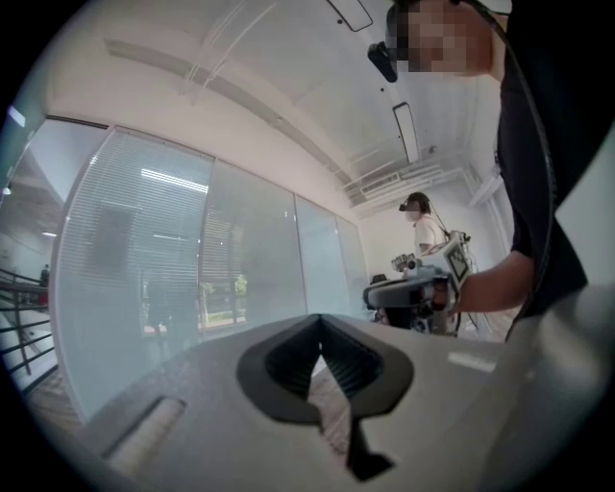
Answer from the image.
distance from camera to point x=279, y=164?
Maybe 177 cm.
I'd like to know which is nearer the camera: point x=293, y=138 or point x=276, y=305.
Point x=276, y=305 is closer to the camera.
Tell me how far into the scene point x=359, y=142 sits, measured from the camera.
Depth: 218 cm.
